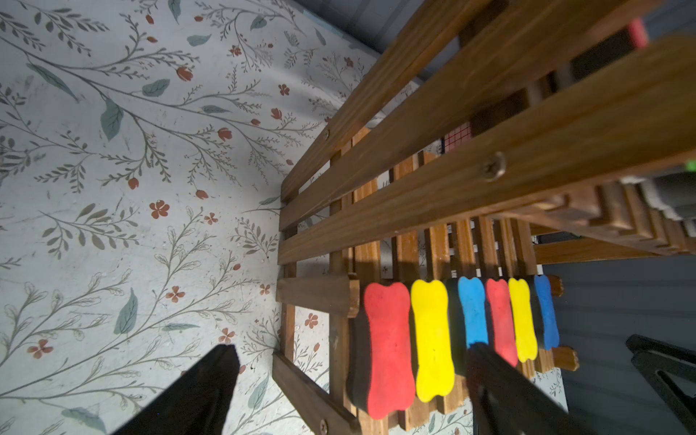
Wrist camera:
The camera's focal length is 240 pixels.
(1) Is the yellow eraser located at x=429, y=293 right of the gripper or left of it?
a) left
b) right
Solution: b
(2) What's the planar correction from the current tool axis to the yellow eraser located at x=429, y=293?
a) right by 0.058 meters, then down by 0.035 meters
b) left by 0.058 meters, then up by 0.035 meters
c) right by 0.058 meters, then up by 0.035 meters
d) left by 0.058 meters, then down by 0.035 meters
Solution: a
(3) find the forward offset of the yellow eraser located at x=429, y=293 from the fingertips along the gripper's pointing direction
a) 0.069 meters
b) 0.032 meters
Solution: a
